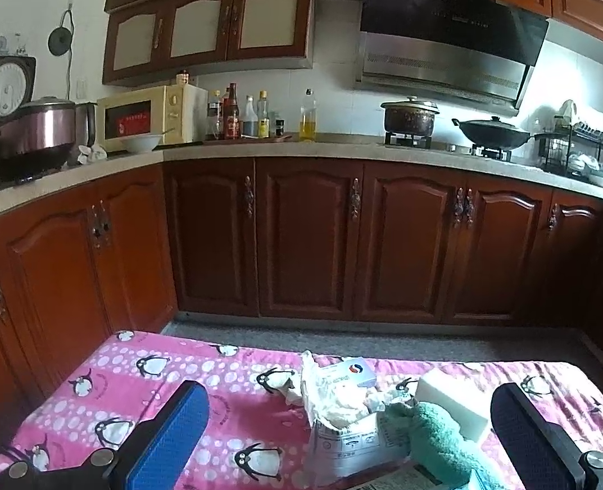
Query: Give me the depth of the spot at pixel (481, 346). A rough figure will do. Tell me briefly.
Result: Its depth is about 1.3 metres.
Query: the depth at the spot at pixel (366, 347)? A rough figure will do. Tell me briefly.
Result: It's about 1.4 metres away.
Query: Based on this photo, what's the distance between the spot at pixel (199, 94) and the spot at pixel (96, 268)? A rough figure will do. Tell me briefly.
Result: 1.0 metres
Query: Depth reading at the spot at pixel (96, 268)? A rough figure will do. Tell me briefly.
Result: The spot at pixel (96, 268) sits about 0.9 metres away.
Query: Find the depth of the spot at pixel (348, 329). A rough figure will do. Tell me briefly.
Result: Roughly 1.5 metres.
Query: In the actual world, the spot at pixel (481, 346) is how far from the spot at pixel (348, 329)? A rough figure will do. Tell me briefly.
Result: That's roughly 0.6 metres.
Query: Can you measure the spot at pixel (366, 347) to the spot at pixel (578, 68)? A rough figure will do. Tell me briefly.
Result: Estimated: 2.0 metres.
